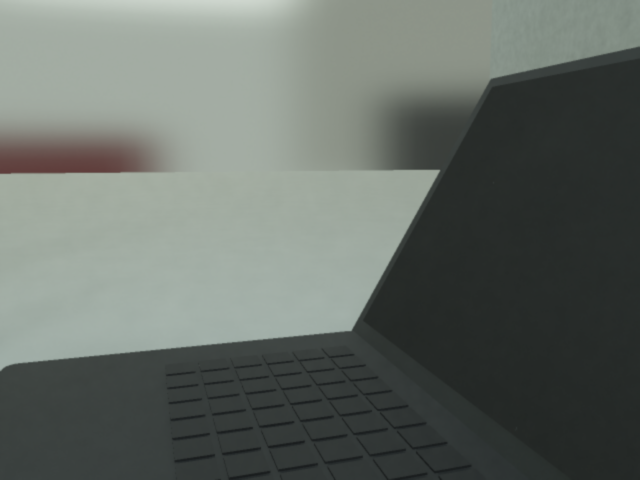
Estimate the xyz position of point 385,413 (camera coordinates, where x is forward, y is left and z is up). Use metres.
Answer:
(0.272, -0.031, -0.081)

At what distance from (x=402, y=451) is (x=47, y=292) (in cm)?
44.9

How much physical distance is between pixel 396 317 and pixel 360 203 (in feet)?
3.937

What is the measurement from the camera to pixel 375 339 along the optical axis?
14.55 inches

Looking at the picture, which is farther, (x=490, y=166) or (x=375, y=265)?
(x=375, y=265)

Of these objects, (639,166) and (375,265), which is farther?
(375,265)

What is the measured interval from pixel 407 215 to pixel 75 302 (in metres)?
0.833

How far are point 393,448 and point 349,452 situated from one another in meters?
0.019

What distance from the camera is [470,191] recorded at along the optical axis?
35.6cm

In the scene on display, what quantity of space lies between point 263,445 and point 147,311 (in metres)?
0.284

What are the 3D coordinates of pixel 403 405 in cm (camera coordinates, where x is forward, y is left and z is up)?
(28.0, -4.0, -8.0)

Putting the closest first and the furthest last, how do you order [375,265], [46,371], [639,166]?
[639,166] < [46,371] < [375,265]

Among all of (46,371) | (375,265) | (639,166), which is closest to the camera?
(639,166)

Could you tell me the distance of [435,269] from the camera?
1.140 ft

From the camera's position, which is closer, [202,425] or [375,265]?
[202,425]

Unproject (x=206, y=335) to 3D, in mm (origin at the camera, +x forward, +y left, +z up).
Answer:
(432, 84, -71)

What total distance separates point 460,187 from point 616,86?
4.31 inches

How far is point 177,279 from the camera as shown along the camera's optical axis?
2.052ft

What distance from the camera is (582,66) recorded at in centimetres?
31.9

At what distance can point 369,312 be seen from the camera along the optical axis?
39.3 centimetres

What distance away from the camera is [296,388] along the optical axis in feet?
0.997

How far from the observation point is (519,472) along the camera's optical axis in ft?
0.732

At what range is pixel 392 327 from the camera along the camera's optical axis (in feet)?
1.173
